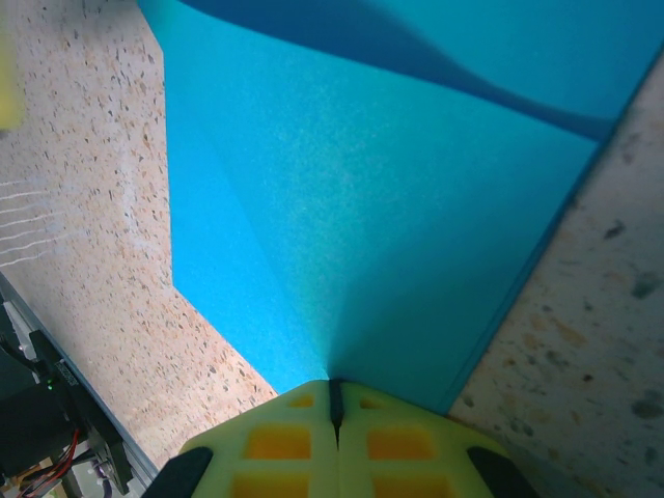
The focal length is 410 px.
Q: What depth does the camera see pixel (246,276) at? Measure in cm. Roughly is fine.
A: Roughly 11 cm
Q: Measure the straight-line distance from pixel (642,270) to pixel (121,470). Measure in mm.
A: Roughly 387 mm
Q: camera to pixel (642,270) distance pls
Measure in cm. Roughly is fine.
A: Roughly 5 cm
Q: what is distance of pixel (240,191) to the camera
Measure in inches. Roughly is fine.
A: Roughly 4 in
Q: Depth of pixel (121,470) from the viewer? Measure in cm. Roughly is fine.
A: Roughly 32 cm
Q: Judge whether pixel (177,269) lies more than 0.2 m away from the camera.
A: No
